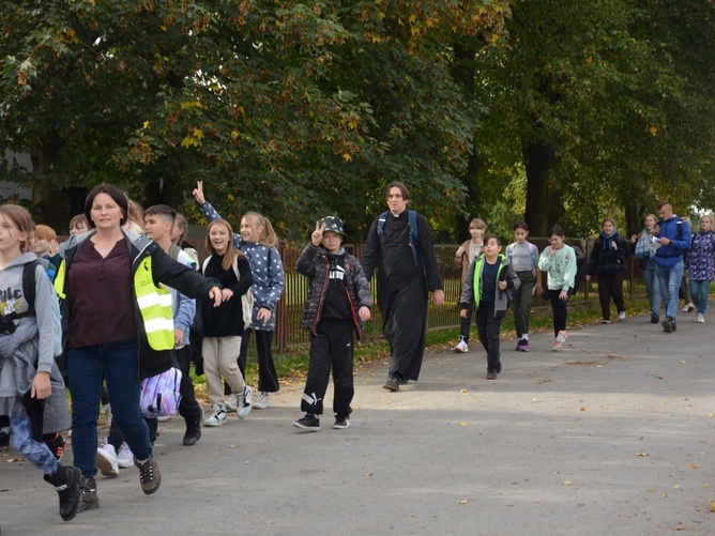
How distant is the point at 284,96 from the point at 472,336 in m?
5.10

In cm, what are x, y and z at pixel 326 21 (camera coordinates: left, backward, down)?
(44, -1694, -352)

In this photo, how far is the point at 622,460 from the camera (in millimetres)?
8142

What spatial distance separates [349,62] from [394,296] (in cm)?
1083

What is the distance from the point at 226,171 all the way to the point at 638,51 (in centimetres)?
1345

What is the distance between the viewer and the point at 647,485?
7.33 meters

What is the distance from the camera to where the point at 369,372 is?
14.0m

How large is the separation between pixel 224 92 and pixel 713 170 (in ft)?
77.9

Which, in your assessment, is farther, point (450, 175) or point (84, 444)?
point (450, 175)

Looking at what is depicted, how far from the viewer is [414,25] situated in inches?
771

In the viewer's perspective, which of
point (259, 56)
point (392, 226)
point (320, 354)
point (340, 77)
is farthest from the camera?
point (340, 77)

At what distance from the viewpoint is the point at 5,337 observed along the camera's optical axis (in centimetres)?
618

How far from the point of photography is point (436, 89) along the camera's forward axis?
21.9 metres

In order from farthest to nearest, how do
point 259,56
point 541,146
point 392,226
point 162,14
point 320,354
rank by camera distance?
1. point 541,146
2. point 259,56
3. point 162,14
4. point 392,226
5. point 320,354

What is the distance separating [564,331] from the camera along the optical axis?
53.6 feet

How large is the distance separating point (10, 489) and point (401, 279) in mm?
5570

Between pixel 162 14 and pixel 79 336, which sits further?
pixel 162 14

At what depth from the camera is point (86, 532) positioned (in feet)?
20.1

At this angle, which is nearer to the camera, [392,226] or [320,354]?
[320,354]

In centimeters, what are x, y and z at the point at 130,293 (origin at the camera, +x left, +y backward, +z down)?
(125, -651, 14)

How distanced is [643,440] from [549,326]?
12.8 m

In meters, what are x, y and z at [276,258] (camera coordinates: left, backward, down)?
(0.72, -10.54, -0.09)

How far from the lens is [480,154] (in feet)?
102
